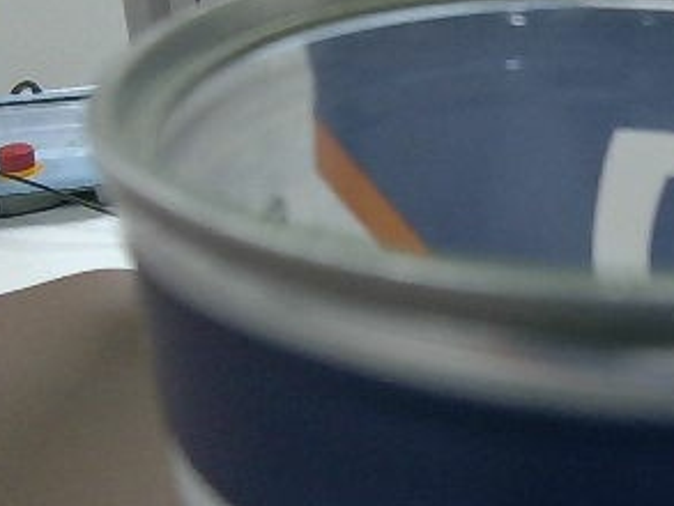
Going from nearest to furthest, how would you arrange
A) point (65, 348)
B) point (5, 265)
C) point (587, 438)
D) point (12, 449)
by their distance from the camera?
point (587, 438), point (12, 449), point (65, 348), point (5, 265)

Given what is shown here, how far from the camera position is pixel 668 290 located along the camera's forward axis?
0.11 m

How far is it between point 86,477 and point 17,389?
74mm

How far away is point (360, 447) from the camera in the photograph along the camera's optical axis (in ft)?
0.35

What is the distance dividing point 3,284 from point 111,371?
33.9 centimetres

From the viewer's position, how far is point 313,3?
0.634 feet

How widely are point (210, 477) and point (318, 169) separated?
2.76 inches

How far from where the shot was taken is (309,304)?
0.11 m

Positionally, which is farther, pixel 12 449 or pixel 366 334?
pixel 12 449

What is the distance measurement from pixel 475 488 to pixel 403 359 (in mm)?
14

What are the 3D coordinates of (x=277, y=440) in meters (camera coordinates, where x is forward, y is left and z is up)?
(0.114, 0.006, -0.020)

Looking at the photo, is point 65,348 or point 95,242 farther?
point 95,242

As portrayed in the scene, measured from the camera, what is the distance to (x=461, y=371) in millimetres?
104

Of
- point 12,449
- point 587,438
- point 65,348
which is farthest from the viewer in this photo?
point 65,348

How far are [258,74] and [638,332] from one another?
0.316 feet

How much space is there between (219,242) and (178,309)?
0.53 inches

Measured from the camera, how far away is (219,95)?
0.18m

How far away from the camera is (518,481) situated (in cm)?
10.3

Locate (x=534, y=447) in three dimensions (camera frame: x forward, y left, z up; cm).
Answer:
(10.2, -1.9, -1.9)

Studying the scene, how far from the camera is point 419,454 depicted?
10.5 cm

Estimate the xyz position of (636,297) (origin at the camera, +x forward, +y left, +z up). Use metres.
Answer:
(0.108, -0.031, -0.005)

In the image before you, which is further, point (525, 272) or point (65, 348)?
point (65, 348)

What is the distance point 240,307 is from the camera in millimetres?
114
